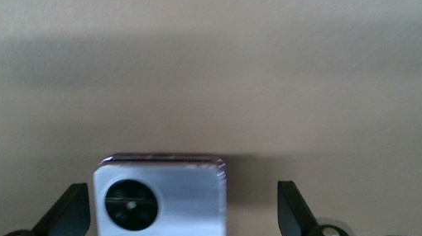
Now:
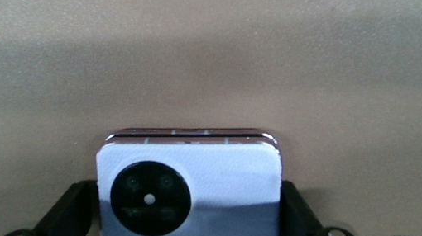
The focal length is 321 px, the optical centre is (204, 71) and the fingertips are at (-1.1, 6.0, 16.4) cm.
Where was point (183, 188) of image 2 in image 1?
[154, 197]
